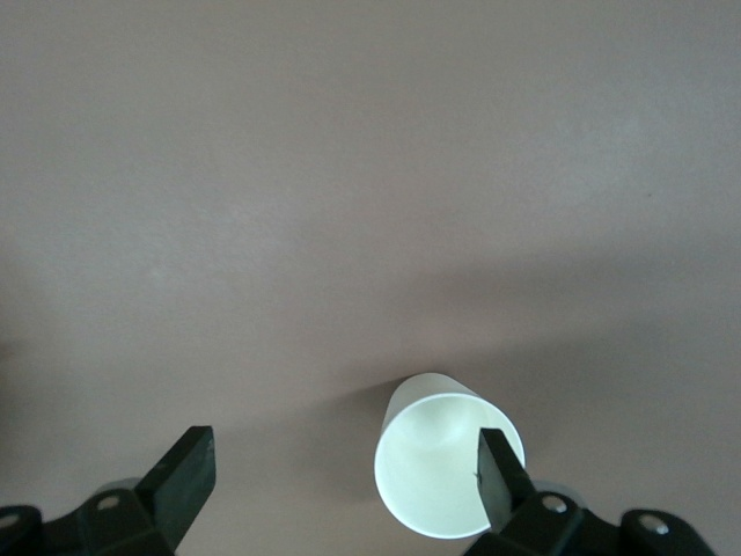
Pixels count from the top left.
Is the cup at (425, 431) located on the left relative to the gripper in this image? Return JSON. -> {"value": false}
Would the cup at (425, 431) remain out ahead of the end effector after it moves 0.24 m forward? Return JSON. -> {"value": false}
